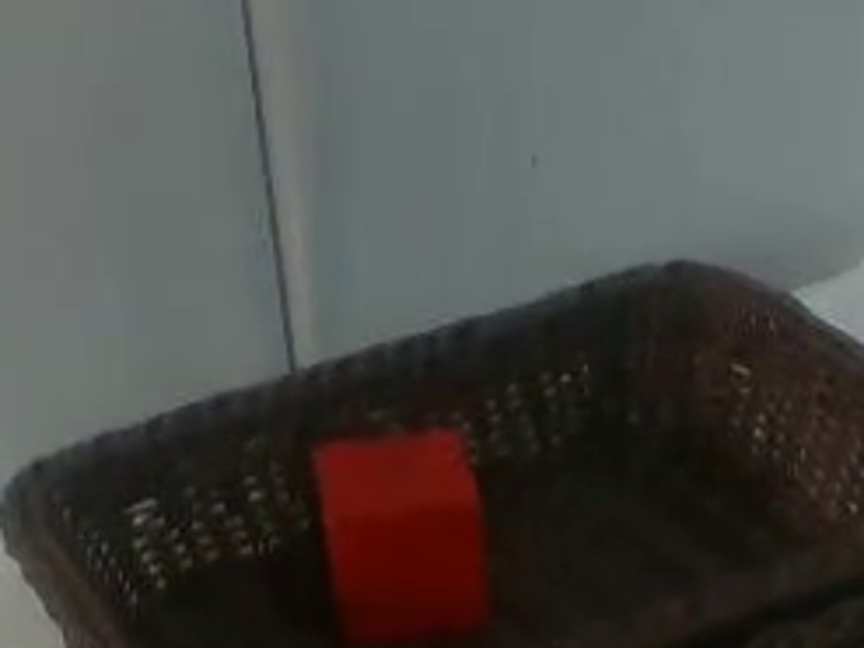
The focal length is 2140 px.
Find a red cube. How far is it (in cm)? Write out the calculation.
Position in the image: (400, 502)
Edges: (391, 439), (417, 634)
Span in pixels = sqrt((417 - 391)^2 + (634 - 439)^2) = 197 px
Physical span ≈ 6.4 cm
Depth = focal length * physical span / span in pixels = 2140 * 6.4 / 197 = 69.5 cm
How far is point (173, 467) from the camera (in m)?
0.720
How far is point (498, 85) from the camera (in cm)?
81.5
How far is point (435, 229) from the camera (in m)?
0.838
